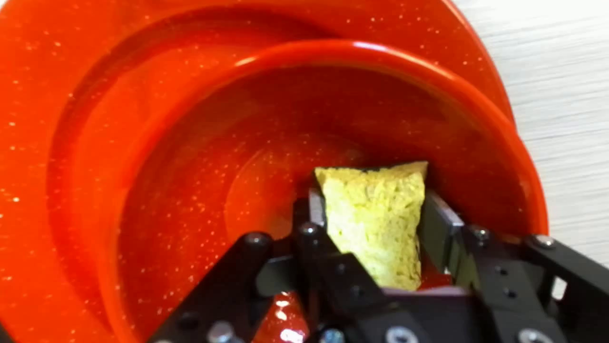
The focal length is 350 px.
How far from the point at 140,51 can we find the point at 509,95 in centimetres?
16.8

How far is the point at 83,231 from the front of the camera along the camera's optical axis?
0.165 meters

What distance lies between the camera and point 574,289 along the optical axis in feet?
0.339

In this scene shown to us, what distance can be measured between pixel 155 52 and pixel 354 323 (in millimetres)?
132

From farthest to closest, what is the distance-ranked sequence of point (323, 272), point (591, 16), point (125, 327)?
point (591, 16)
point (125, 327)
point (323, 272)

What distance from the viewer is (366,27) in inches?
5.56

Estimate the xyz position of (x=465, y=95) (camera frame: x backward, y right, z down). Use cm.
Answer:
(-12.3, 5.7, -2.7)

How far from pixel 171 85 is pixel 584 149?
200mm

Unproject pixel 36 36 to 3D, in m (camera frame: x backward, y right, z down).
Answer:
(-0.133, -0.101, -0.051)

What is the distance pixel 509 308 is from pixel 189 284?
13.1 centimetres

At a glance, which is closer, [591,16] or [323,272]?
[323,272]

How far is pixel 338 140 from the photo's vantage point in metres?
0.164

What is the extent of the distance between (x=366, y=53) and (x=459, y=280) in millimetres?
82

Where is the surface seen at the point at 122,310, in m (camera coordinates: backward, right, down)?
(-0.135, -0.070, 0.054)

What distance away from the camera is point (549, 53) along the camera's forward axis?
161mm

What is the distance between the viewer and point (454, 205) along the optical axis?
0.541ft

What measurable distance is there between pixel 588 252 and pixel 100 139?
0.832ft

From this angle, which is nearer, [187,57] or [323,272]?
[323,272]

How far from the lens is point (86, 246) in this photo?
0.167 m

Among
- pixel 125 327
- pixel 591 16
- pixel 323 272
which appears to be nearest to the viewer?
pixel 323 272

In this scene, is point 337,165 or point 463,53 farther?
point 337,165

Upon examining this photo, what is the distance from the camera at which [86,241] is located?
0.166 meters

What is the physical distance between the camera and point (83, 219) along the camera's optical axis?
16.4 centimetres
